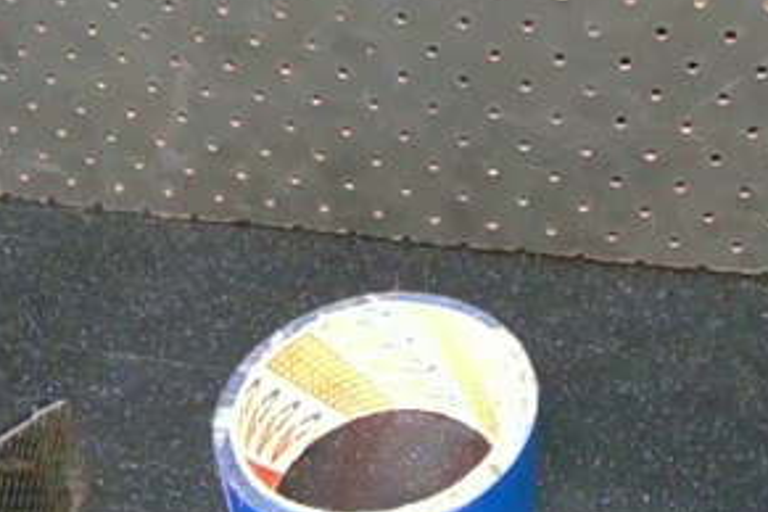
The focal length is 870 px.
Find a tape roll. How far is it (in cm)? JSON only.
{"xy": [391, 352], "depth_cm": 28.1}
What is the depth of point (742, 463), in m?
0.280
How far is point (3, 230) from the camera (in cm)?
41.0
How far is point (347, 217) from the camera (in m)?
0.407
